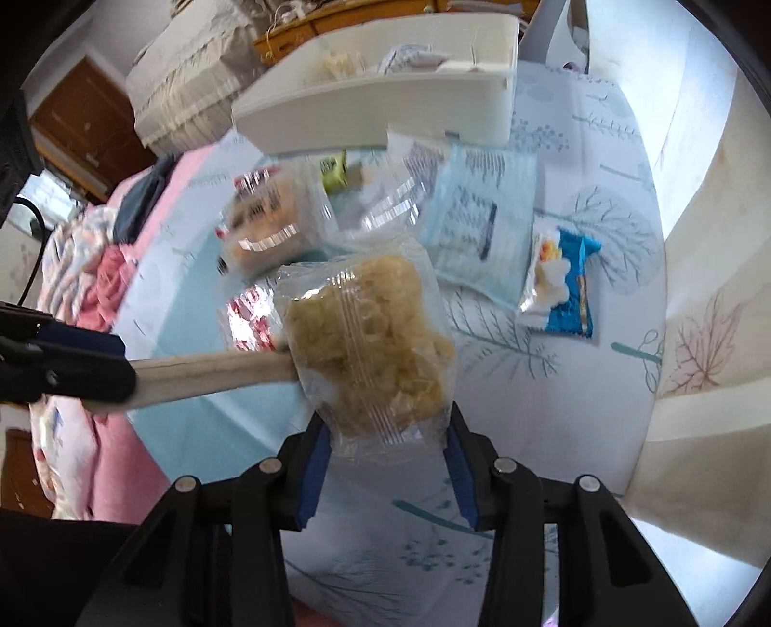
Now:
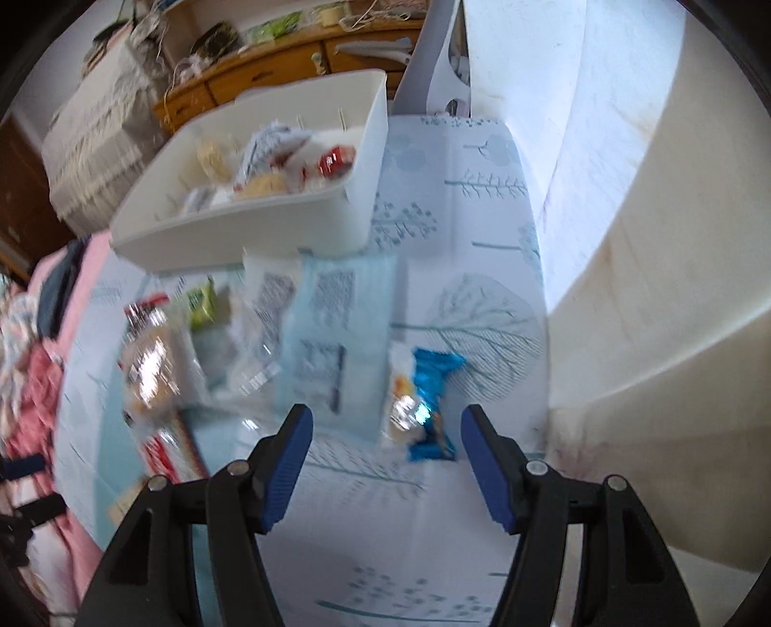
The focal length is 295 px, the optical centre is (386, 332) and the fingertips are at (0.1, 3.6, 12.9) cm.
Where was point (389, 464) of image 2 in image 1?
[521, 334]
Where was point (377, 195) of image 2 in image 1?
[514, 112]
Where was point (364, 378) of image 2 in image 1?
[512, 238]
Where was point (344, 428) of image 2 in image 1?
[487, 281]
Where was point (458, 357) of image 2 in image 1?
[596, 242]
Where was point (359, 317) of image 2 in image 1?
[510, 184]
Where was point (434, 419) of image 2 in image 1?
[580, 283]
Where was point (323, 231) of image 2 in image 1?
[477, 114]
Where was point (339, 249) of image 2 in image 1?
[487, 137]
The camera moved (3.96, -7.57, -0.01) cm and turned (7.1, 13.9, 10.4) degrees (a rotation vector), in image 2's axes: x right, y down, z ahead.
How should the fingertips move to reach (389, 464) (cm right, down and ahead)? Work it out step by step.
Match in image 1: (521, 334)
Lens distortion: too large to triangulate
Depth ≈ 18.2 cm
Right of the camera ≈ 0.2 cm
Down from the camera ≈ 8.8 cm
Offset = (right, down, depth) − fingertips = (0.2, 8.8, 18.2) − (0.1, 3.6, 12.9) = (0.1, 5.2, 5.3) cm
Is that point where the fingertips would close? no
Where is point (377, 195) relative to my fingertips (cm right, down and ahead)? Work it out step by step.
Match in image 1: (514, 112)
Lens distortion: too large to triangulate
Depth ≈ 27.1 cm
Right of the camera ≈ -0.9 cm
Down from the camera ≈ -13.6 cm
Offset = (right, down, depth) − fingertips = (-0.9, -13.6, 27.1) − (0.1, 3.6, 12.9) = (-1.0, -17.2, 14.2) cm
Is that point where the fingertips would close? no
